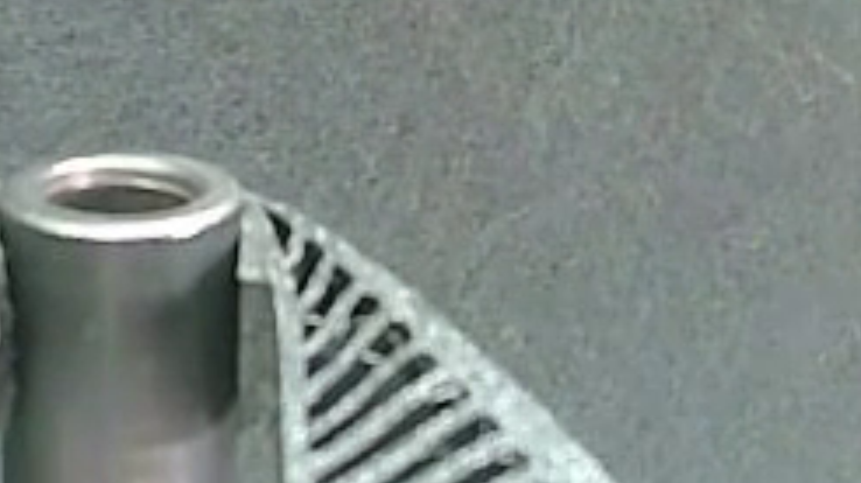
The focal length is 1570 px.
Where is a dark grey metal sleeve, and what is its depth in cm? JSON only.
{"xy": [117, 397], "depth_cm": 12.5}
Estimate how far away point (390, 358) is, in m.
0.112
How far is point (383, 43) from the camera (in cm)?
25.9
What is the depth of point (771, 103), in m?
0.304
